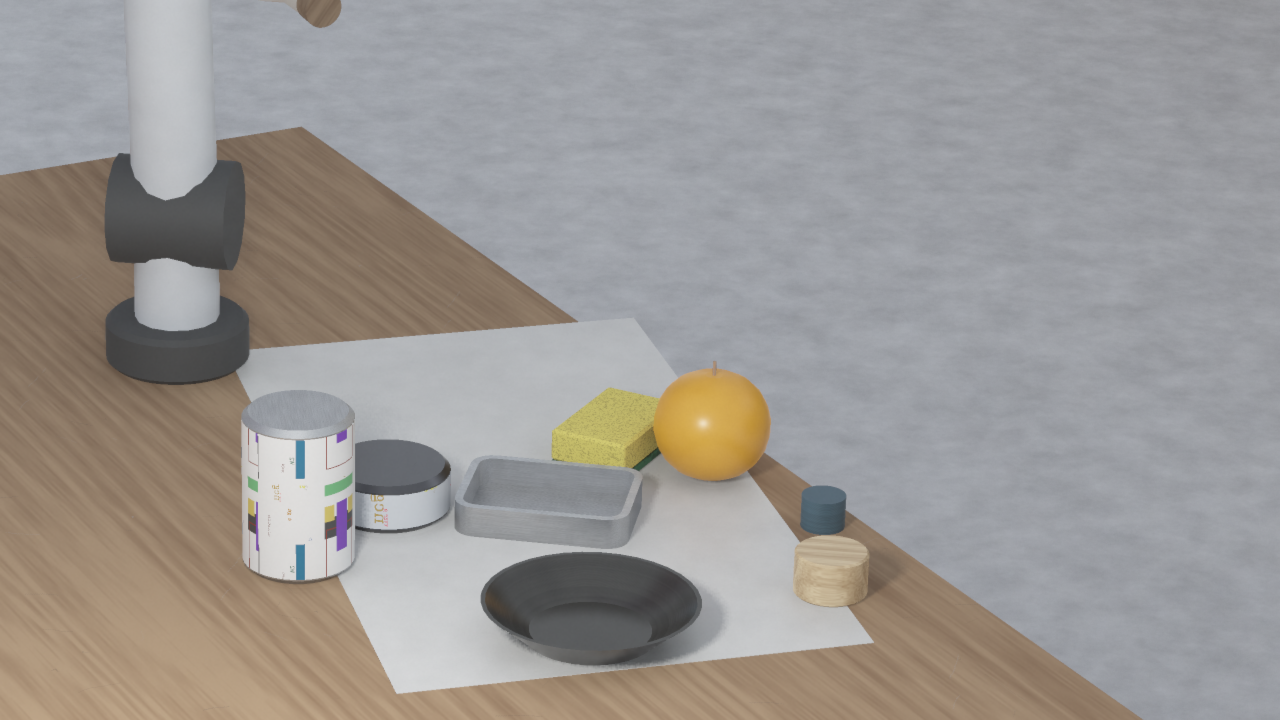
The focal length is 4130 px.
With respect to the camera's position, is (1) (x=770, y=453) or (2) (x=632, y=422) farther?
(1) (x=770, y=453)

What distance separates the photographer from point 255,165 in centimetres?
341.9

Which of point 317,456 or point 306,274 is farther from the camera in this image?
point 306,274

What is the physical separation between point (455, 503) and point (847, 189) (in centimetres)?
306.2

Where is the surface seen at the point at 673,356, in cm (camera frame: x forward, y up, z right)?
(522.1, 0.4, 4.2)

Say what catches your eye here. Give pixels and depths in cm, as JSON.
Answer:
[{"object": "sponge", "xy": [609, 431], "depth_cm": 287.0}, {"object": "plate", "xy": [591, 605], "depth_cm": 267.7}]

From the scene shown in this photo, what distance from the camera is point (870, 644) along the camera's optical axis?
264.7cm

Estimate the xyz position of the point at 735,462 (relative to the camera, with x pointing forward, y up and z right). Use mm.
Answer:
(2839, -71, 66)

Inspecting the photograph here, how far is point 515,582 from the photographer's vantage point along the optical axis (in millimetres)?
2671

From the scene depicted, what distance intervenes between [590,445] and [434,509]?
0.449 ft

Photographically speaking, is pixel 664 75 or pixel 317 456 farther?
pixel 664 75

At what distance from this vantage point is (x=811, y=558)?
269.1 cm

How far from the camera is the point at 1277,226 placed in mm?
5710

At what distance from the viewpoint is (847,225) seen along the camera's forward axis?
5.664m

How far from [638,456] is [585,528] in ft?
0.414

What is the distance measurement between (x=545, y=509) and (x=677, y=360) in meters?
2.403

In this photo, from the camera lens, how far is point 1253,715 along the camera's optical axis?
14.345ft

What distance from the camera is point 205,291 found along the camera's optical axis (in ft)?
9.832
